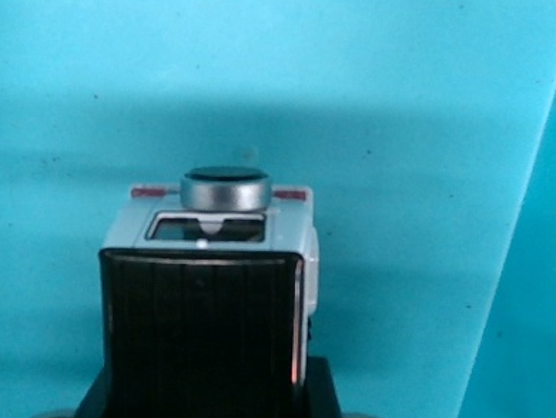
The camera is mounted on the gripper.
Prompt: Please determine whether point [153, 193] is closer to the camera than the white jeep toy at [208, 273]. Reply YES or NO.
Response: NO.

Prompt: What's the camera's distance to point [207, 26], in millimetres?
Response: Estimated at 182 millimetres.

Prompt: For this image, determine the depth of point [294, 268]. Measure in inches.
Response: Roughly 4.6 inches.

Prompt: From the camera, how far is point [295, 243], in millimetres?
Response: 120 millimetres, roughly.

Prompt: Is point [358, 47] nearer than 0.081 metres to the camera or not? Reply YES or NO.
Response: NO.

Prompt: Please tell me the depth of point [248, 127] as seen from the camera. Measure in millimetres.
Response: It's 195 millimetres away.

